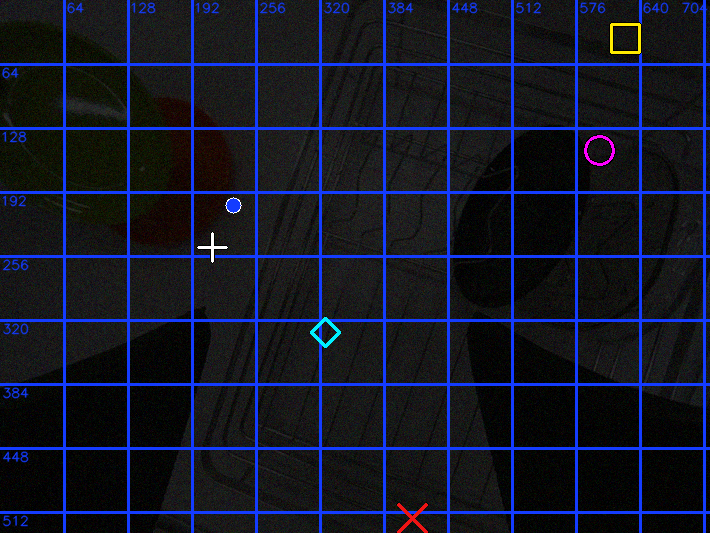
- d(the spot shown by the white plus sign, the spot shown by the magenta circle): 39 centimeters.
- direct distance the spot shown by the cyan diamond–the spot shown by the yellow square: 41 centimeters.
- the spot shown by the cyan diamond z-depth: 43 centimeters.
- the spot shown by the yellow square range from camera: 42 centimeters.
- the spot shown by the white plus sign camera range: 45 centimeters.
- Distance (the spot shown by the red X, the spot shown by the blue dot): 36 centimeters.
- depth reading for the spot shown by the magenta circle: 42 centimeters.
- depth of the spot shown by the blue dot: 44 centimeters.
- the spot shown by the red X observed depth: 42 centimeters.
